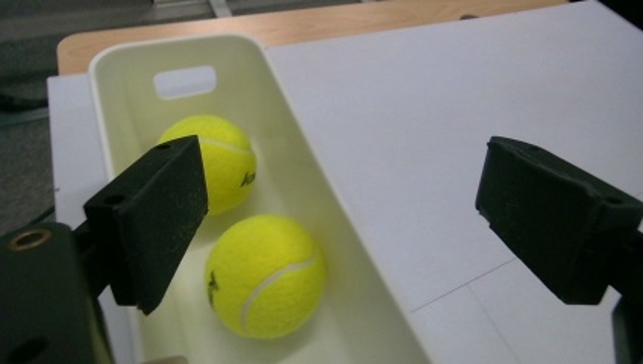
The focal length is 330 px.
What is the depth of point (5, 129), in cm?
107.6
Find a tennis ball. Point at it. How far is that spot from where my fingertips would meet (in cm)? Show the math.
Where the fingertips would meet: pixel (336, 167), depth ≈ 10.8 cm
Tennis ball: pixel (264, 266), depth ≈ 16.7 cm
Ahead = object depth − fingertip depth = 16.7 − 10.8 = 5.9 cm
Right of the fingertips ≈ -3.4 cm
Down from the fingertips ≈ 4.7 cm
Distance = √(ahead² + right² + down²) = √(5.9² + (-3.4)² + 4.7²) = 8.3 cm
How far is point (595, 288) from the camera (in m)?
0.068
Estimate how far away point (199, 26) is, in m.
0.410
